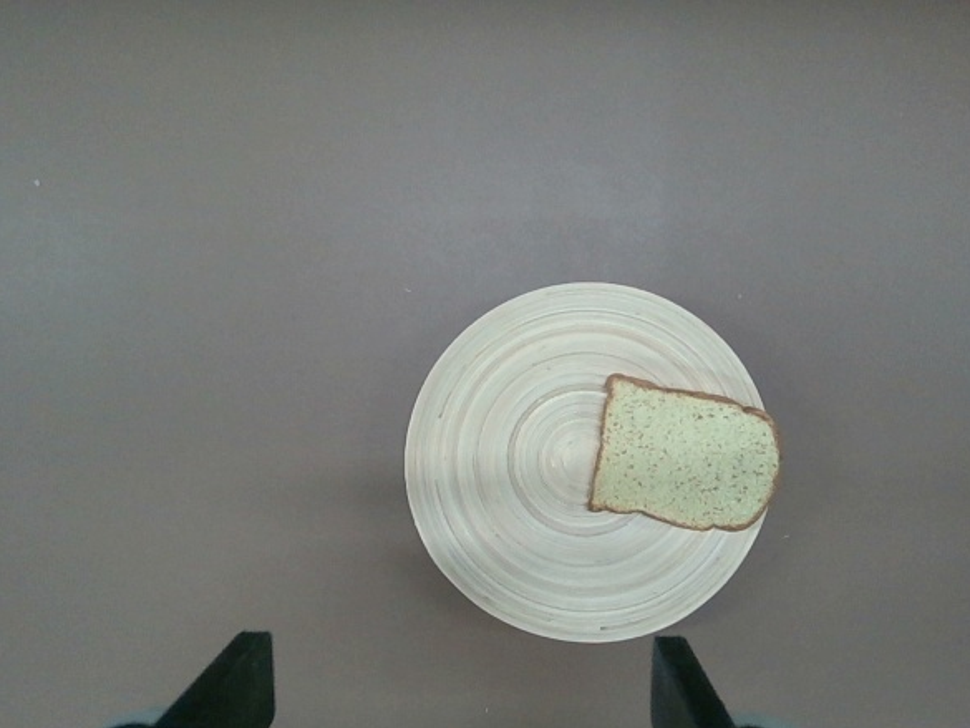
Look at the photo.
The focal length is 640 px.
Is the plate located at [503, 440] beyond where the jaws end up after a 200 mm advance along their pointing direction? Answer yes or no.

Yes.

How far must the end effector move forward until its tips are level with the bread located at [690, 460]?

13.6 in.

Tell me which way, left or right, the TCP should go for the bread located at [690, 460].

Right.

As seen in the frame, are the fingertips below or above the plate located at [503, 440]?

Below.

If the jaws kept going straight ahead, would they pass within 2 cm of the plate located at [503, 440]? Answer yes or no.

Yes.

